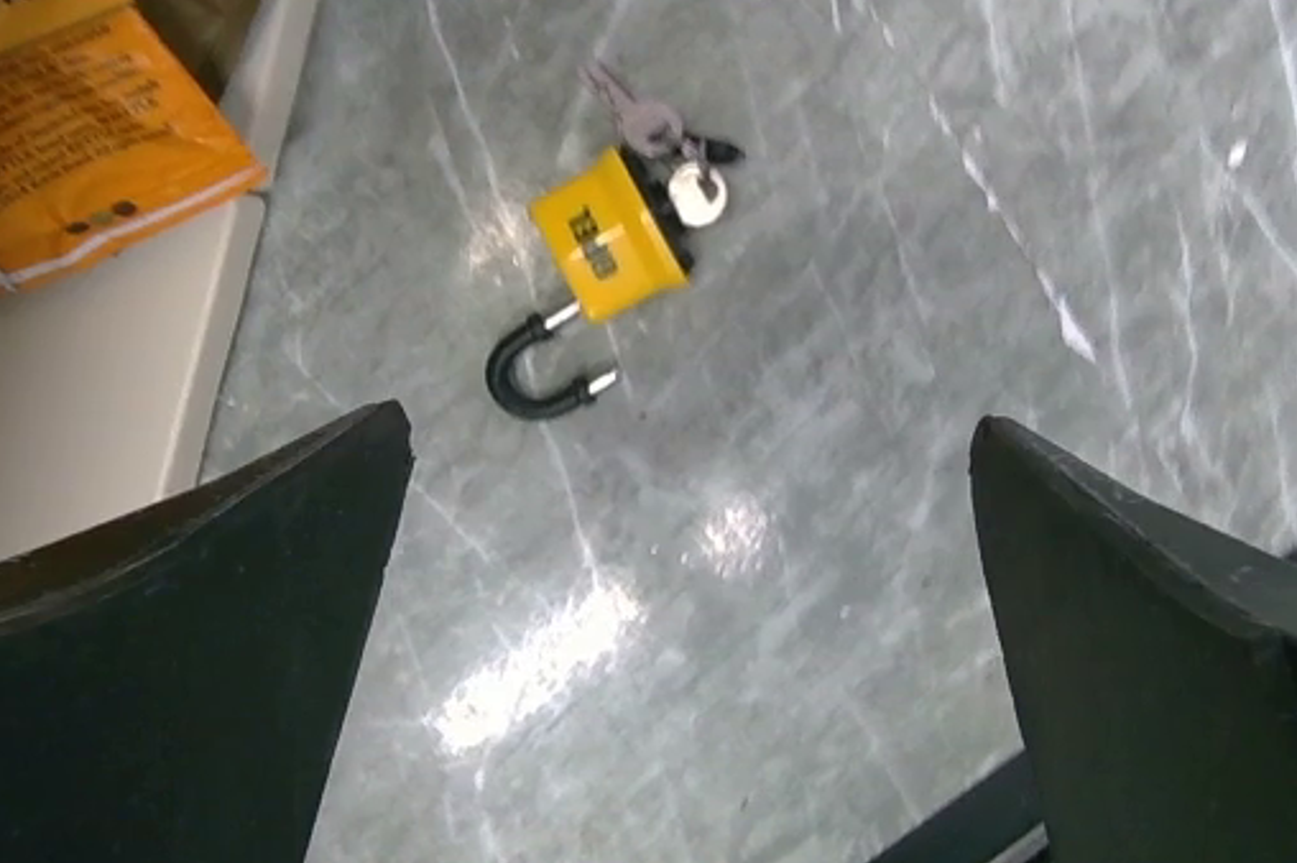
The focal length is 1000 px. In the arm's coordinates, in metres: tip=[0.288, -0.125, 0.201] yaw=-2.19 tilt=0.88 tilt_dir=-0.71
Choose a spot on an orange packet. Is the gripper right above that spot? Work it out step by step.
Orange packet: pixel (42, 54)
Spot straight below the gripper: (657, 362)
Gap right in the image ≈ -0.158 m
Gap up in the image ≈ 0.082 m
Image right, in the arm's axes = (cos(yaw), sin(yaw)) = (cos(-2.19), sin(-2.19)) = (-0.580, -0.814)
Image up, in the arm's axes = (-sin(yaw), cos(yaw)) = (0.814, -0.580)
Move = gap right × image right + gap up × image up = -0.158 × (-0.580, -0.814) + 0.082 × (0.814, -0.580) = (0.158, 0.081) m
Target = tip + move = (0.288, -0.125) + (0.158, 0.081) = (0.446, -0.044) m
Distance to move = √(0.158² + 0.081²) = 0.178 m
Lined up (within 0.02 m)? 0.178 ≥ 0.02, so no
